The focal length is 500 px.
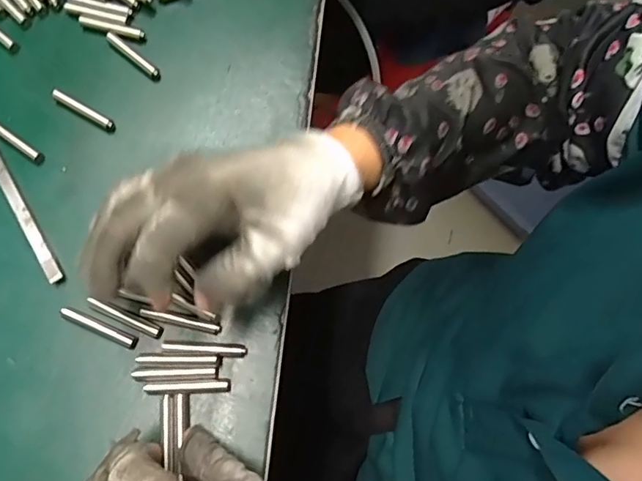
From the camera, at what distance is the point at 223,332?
29.6 centimetres

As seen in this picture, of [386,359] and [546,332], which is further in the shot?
[386,359]

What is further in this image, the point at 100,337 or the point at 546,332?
the point at 100,337

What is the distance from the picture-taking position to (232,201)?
0.768 ft

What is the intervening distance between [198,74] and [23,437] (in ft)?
0.847

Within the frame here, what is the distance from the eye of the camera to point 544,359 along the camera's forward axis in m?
0.243

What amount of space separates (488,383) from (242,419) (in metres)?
0.135

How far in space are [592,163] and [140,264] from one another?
10.37 inches

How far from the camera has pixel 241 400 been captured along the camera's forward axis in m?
0.284

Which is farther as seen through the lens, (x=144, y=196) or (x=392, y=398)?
(x=392, y=398)

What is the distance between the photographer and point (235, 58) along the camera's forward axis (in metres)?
0.365

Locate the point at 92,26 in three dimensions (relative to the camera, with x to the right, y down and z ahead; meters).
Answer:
(-0.165, -0.154, 0.355)

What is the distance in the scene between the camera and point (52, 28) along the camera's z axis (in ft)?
1.171

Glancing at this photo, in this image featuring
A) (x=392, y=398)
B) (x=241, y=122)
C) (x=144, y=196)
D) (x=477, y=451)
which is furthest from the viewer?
(x=392, y=398)

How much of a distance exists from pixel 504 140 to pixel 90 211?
0.261 m

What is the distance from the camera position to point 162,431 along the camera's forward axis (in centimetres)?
27.3

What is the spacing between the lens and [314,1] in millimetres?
379

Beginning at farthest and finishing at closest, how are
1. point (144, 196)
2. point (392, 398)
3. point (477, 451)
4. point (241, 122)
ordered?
point (392, 398)
point (241, 122)
point (477, 451)
point (144, 196)

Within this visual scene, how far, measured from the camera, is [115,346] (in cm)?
28.8

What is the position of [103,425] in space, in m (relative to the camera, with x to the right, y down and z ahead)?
(-0.124, 0.106, 0.276)

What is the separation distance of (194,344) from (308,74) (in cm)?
19.9

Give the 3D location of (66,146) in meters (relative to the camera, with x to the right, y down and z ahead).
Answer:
(-0.172, -0.063, 0.329)

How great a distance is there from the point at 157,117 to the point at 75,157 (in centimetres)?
6.1
